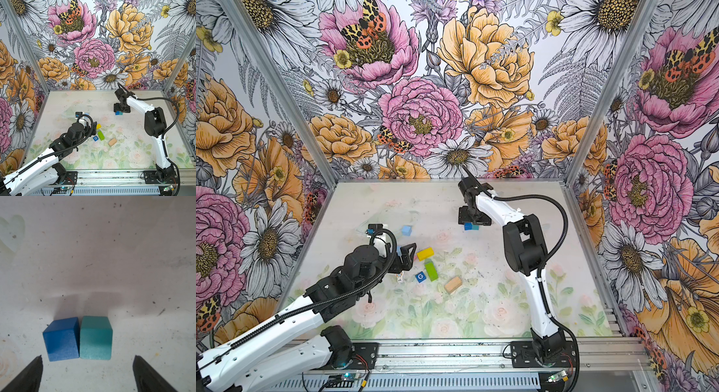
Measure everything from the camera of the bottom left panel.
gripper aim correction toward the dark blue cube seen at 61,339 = left 2.3 centimeters, up 1.1 centimeters
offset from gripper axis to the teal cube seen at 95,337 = right 0.8 centimeters, up 1.3 centimeters
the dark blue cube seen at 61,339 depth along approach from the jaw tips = 1.4 centimeters
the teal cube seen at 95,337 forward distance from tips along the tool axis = 1.3 centimeters
